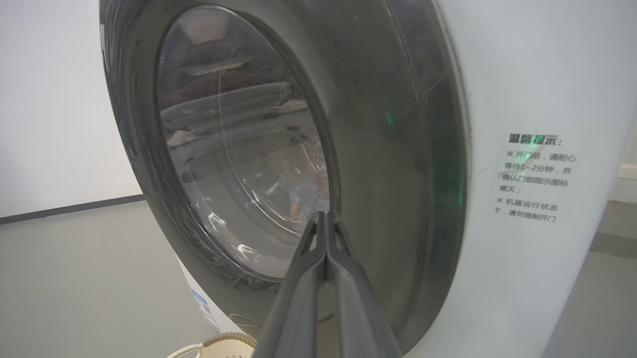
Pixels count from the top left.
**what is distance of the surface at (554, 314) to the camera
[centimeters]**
11.7cm

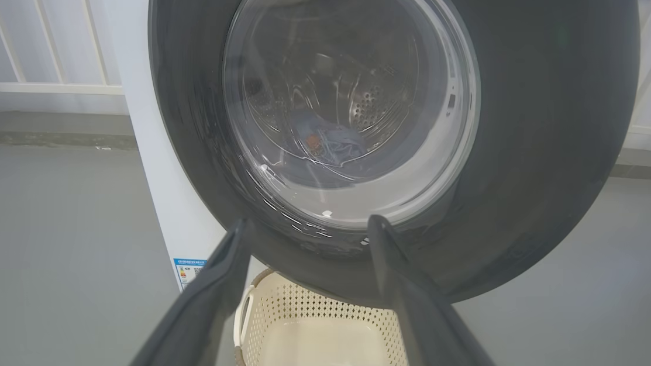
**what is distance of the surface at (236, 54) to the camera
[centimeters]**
36.2cm

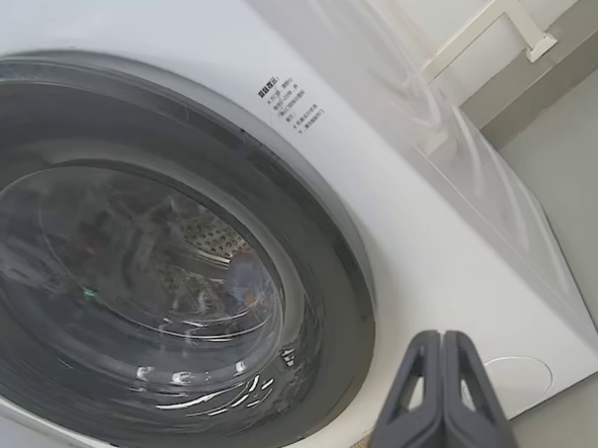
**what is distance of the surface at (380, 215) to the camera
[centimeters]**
43.7cm

